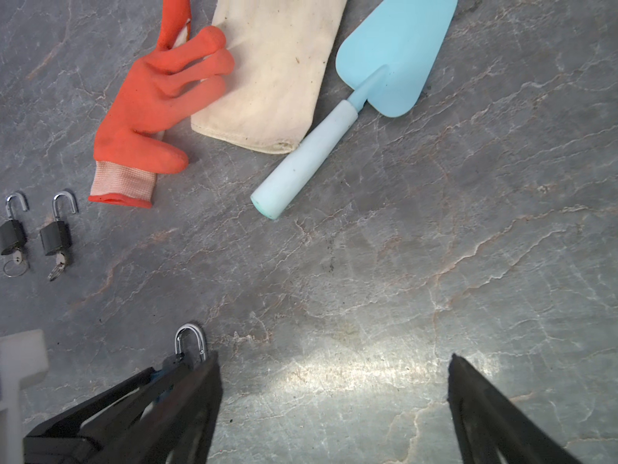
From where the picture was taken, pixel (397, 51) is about 175 mm away.
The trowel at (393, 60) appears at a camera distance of 178 mm.
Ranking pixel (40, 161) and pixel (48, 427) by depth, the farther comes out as pixel (40, 161).
